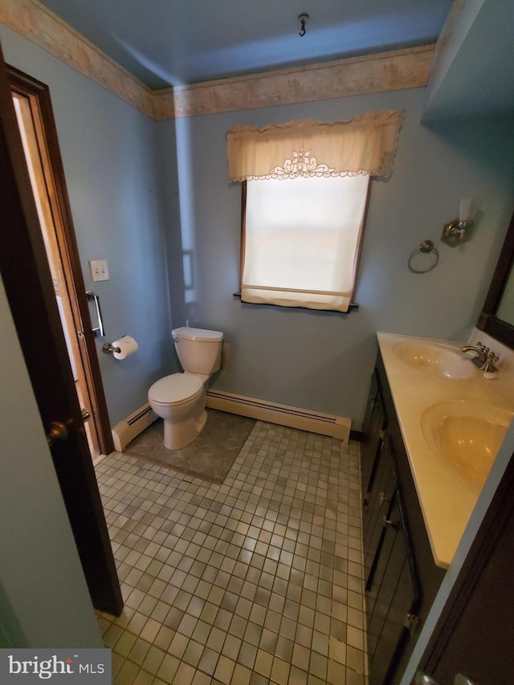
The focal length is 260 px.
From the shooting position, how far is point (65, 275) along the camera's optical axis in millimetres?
1507

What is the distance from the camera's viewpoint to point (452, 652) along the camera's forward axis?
40 centimetres

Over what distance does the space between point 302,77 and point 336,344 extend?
65.2 inches

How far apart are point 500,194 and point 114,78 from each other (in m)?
2.29

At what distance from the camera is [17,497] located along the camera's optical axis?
1.77ft

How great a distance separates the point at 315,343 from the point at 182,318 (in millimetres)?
1160

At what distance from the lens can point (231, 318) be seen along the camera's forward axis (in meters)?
2.17

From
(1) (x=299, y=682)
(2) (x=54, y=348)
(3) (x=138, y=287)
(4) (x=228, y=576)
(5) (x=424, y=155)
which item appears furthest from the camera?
(3) (x=138, y=287)

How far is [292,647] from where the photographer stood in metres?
1.02

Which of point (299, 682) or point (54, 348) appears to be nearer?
point (54, 348)

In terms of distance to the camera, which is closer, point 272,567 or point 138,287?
point 272,567

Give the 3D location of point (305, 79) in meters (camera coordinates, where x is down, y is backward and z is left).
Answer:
(-1.54, -1.54, -0.28)

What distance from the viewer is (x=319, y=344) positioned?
2.01m

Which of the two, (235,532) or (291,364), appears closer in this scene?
(235,532)

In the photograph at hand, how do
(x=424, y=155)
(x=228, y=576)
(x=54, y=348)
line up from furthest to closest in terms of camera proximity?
(x=424, y=155) > (x=228, y=576) > (x=54, y=348)

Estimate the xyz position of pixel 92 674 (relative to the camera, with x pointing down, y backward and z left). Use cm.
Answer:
(91, -73, 45)

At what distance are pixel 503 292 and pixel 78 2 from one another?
2.48 metres

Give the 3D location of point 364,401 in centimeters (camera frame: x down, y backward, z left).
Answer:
(46, -205, -83)

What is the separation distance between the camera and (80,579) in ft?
2.46

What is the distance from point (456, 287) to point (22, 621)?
2212mm

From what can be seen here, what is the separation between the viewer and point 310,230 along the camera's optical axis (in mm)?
1778

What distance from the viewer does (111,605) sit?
1.07 meters

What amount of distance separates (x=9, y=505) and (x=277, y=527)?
1298mm
